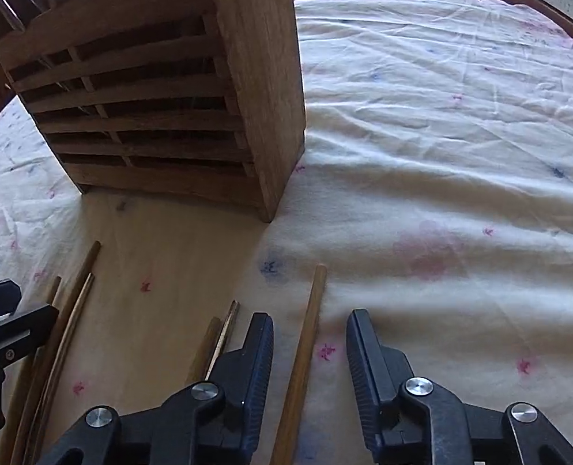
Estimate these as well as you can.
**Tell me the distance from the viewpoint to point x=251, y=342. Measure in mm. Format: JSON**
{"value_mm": 103}

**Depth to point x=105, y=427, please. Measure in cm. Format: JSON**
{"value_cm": 6.4}

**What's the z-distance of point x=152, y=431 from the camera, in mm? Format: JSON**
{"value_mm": 70}

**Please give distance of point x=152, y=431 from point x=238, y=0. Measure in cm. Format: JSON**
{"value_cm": 12.6}

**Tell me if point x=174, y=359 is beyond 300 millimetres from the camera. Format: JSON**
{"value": false}

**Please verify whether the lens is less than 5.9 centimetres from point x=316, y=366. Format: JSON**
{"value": false}

